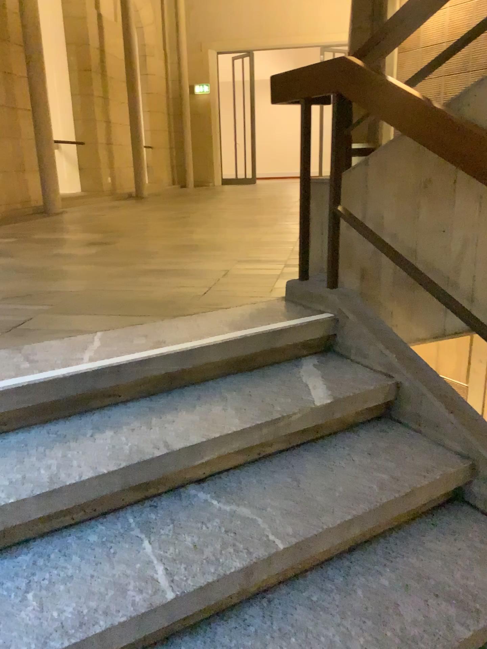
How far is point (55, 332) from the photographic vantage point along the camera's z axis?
198 centimetres

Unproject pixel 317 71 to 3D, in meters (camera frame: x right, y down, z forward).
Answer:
(0.28, -0.91, 2.00)

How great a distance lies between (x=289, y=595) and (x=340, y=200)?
141 centimetres

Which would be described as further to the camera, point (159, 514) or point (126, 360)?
point (126, 360)

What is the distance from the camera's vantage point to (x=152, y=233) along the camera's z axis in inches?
173

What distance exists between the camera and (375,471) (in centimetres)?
161

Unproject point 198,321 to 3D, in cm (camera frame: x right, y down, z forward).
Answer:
(-17, 2, 206)

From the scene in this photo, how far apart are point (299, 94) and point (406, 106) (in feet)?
1.67

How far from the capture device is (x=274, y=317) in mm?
2104

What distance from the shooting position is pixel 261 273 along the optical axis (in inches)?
112

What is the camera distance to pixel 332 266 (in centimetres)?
223

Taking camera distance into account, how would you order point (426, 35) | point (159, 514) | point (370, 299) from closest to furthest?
point (159, 514) → point (370, 299) → point (426, 35)

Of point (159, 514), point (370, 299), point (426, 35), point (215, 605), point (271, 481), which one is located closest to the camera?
point (215, 605)

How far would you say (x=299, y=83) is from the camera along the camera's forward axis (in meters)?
2.09

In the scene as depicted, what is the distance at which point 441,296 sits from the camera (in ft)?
6.24

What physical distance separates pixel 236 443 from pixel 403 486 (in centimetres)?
49

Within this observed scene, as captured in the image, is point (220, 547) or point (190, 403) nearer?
point (220, 547)

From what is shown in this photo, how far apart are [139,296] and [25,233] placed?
2.69 meters

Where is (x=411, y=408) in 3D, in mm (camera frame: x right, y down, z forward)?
(579, 312, 1857)

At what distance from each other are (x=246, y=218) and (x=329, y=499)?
375 cm

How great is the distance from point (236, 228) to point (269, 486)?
314 cm

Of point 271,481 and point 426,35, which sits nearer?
point 271,481

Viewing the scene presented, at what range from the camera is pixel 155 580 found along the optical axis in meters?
1.22
